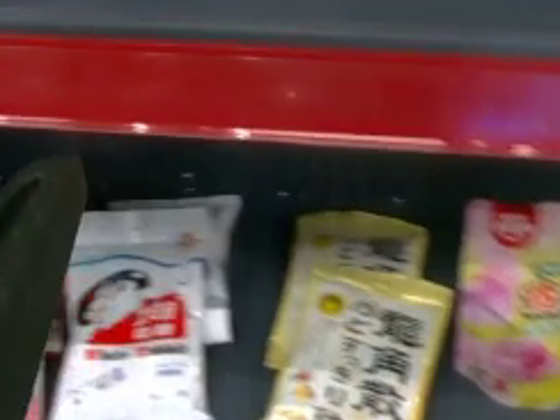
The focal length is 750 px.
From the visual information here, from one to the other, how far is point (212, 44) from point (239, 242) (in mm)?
512

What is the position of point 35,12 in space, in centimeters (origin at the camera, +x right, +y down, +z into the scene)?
(-10.8, -8.8, 34.0)

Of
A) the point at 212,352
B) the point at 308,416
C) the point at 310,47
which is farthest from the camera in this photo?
the point at 212,352

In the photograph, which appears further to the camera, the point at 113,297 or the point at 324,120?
the point at 113,297

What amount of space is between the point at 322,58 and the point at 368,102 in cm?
2.7

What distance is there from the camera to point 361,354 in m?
0.682

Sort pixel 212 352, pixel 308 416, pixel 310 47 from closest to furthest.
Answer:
pixel 310 47 < pixel 308 416 < pixel 212 352

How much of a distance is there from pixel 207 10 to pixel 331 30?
0.058m

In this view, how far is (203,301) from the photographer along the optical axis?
71.0 centimetres

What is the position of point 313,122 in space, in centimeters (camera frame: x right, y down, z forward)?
(1.5, -3.8, 32.7)

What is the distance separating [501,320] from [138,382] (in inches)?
12.38

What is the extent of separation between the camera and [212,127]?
1.093 ft

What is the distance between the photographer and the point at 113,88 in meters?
0.335

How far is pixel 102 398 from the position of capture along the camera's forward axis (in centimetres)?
67.1

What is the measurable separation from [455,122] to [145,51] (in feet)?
0.443

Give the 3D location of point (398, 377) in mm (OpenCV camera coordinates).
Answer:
(105, 147, 669)

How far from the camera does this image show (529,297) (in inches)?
23.19

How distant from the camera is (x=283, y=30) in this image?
0.323 meters

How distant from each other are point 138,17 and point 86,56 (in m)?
0.028

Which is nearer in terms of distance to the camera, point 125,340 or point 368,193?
point 125,340

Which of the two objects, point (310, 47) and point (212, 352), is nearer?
point (310, 47)

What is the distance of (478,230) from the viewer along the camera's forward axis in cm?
55.9

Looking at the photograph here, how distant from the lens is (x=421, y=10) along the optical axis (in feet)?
1.079
